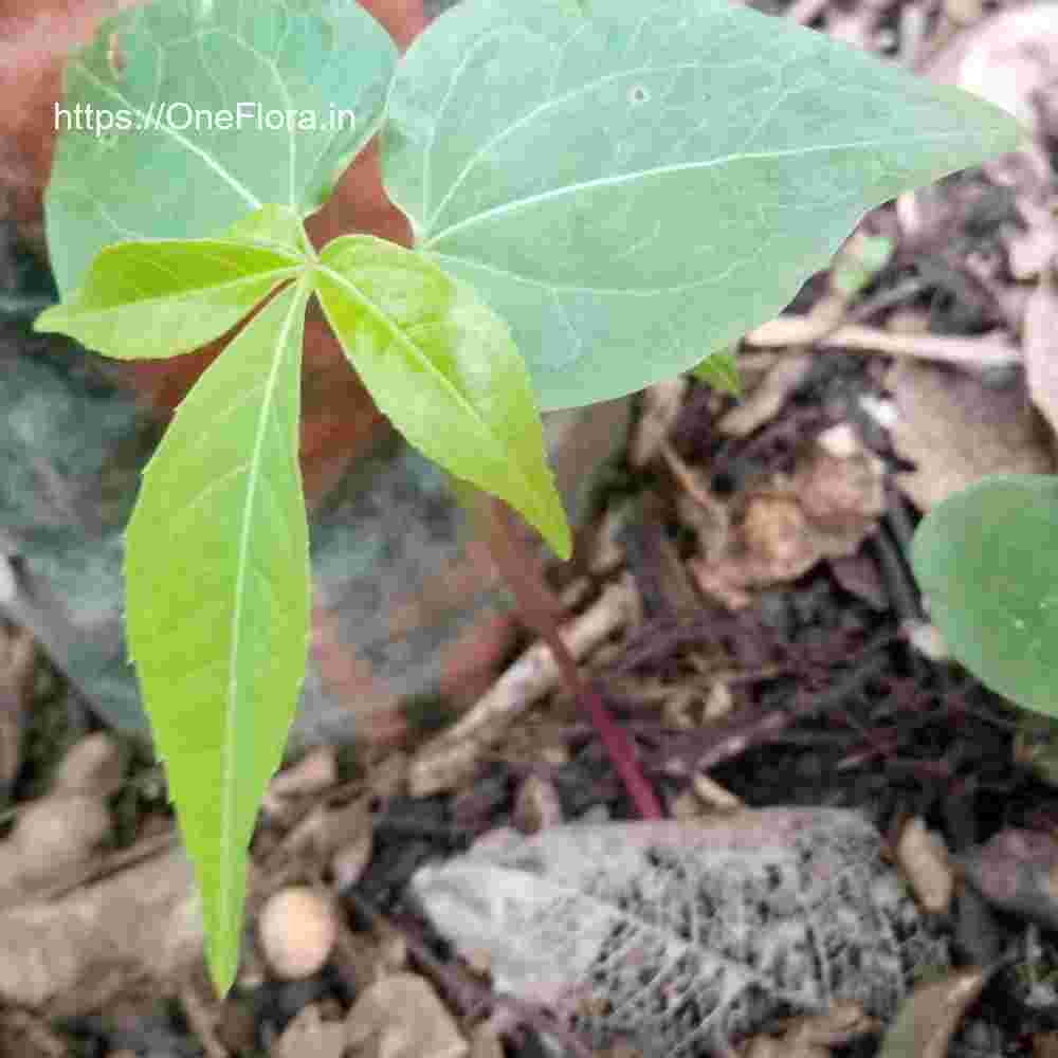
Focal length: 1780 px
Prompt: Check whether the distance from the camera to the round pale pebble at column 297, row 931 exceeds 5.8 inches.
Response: yes

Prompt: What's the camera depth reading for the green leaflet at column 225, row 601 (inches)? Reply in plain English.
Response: Looks like 5.4 inches.

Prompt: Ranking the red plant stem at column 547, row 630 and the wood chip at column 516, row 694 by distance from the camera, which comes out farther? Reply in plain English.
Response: The wood chip is further away.

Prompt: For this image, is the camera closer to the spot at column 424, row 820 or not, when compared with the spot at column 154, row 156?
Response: no

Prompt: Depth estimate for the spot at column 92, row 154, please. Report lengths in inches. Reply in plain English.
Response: Its depth is about 6.2 inches.

